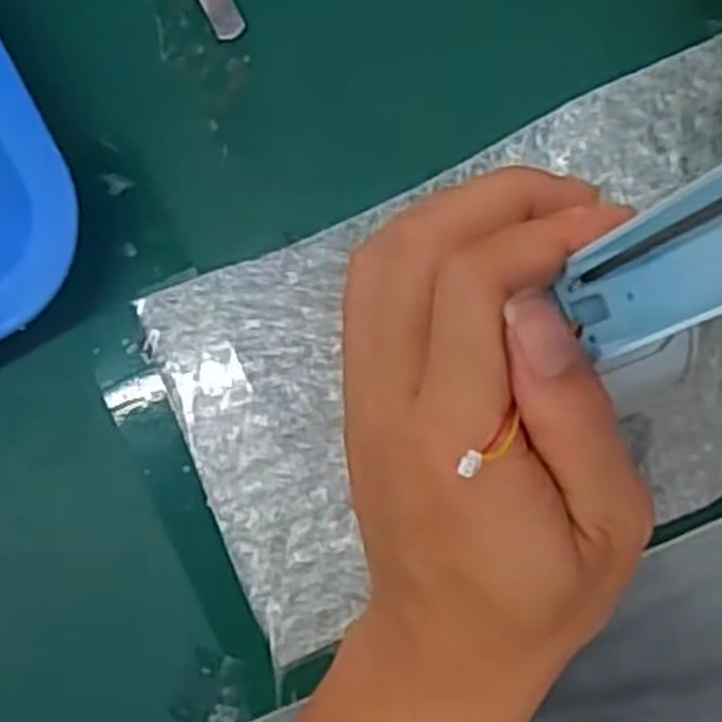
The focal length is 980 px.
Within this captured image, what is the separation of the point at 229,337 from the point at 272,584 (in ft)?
0.257

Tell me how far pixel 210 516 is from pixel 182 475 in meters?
0.016

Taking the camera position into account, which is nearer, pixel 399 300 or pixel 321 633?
pixel 399 300

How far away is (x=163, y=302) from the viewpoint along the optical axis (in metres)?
0.308

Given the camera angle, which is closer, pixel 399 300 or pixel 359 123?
pixel 399 300

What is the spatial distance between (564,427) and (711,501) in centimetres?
9.8

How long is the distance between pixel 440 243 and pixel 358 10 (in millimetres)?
114

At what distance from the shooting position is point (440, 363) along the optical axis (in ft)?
0.740

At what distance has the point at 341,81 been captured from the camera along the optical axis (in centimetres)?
30.5

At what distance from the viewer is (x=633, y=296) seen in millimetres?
243

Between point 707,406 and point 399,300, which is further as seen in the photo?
point 707,406

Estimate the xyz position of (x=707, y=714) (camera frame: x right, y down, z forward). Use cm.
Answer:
(14.7, 15.1, 43.2)

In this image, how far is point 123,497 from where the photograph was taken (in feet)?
1.025

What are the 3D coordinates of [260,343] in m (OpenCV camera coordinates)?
(-0.032, -0.006, 0.305)

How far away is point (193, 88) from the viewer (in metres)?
0.307

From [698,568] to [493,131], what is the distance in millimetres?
244

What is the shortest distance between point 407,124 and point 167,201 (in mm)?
79

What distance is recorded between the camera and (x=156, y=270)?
309 millimetres

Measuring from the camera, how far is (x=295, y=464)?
1.011 feet

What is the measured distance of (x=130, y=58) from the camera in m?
0.308

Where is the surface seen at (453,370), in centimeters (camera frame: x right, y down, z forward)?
(2.1, 0.2, 22.3)
